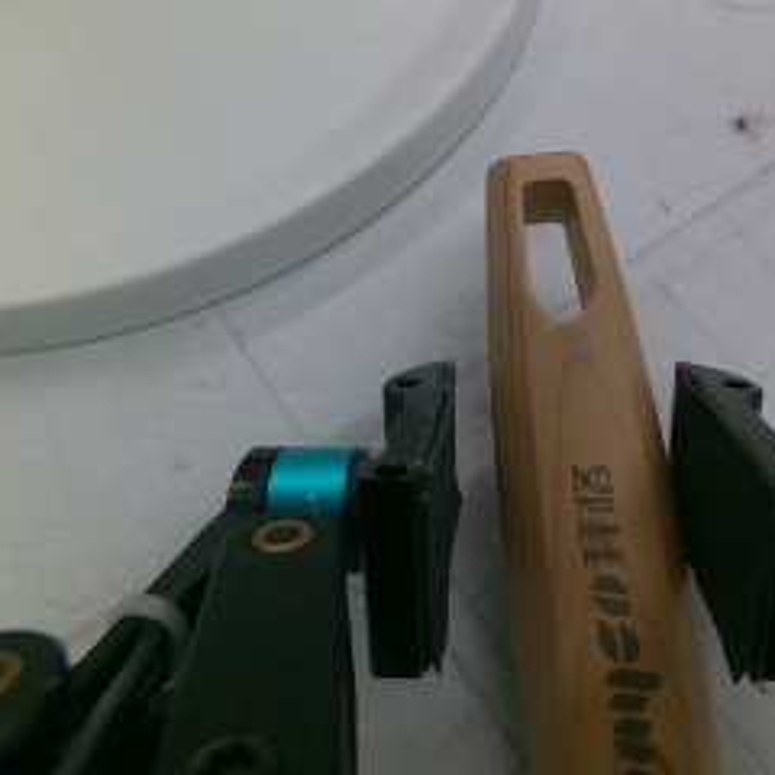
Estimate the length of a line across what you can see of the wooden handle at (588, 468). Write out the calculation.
Physical size: about 1.9 cm
Endpoints: (497, 480), (664, 459)
Size in the image = sqrt((664 - 497)^2 + (480 - 459)^2) = 168 px
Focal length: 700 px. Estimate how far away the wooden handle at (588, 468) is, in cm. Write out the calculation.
Depth = focal length * physical size / size in the image = 700 * 1.9 / 168 = 7.9 cm
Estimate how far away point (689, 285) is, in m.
0.125
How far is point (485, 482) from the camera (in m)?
0.103
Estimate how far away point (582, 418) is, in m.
0.083
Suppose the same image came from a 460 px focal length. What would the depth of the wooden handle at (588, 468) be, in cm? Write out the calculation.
Depth = focal length * physical size / size in the image = 460 * 1.9 / 168 = 5.2 cm
